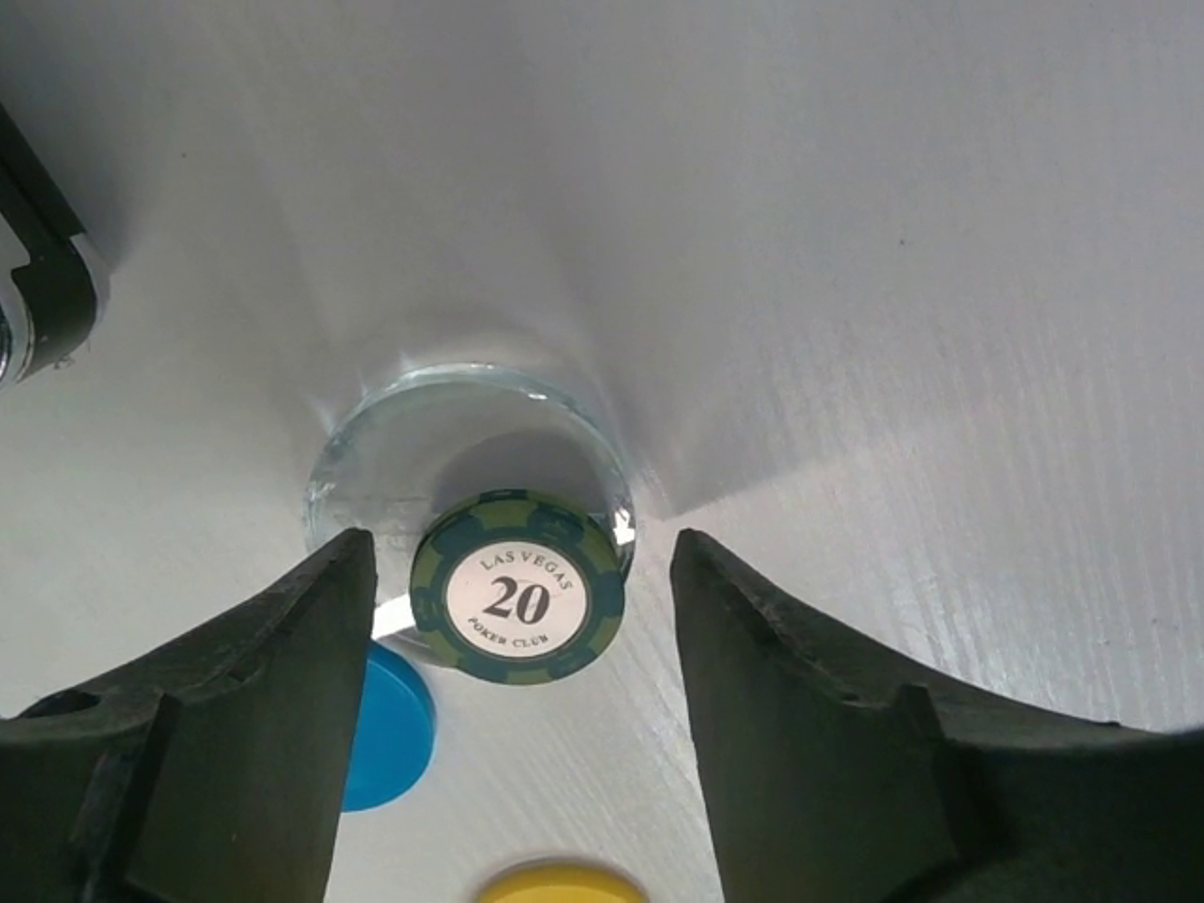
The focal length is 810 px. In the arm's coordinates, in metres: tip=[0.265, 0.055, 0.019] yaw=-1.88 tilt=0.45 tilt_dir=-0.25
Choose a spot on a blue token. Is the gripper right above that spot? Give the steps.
Blue token: at (390, 753)
Where the gripper would land: (525, 543)
Gap right in the image: about -0.030 m
Gap up in the image: about -0.060 m
Image right, in the arm's axes = (cos(yaw), sin(yaw)) = (cos(-1.88), sin(-1.88)) = (-0.304, -0.953)
Image up, in the arm's axes = (-sin(yaw), cos(yaw)) = (0.953, -0.304)
Move = gap right * image right + gap up * image up = -0.030 * (-0.304, -0.953) + (-0.060) * (0.953, -0.304) = (-0.048, 0.047) m
Goal = tip + move = (0.265, 0.055) + (-0.048, 0.047) = (0.217, 0.102) m
Distance to move = sqrt((-0.048)^2 + 0.047^2) = 0.067 m
Lined up (within 0.02 m)? 0.067 >= 0.02, so no
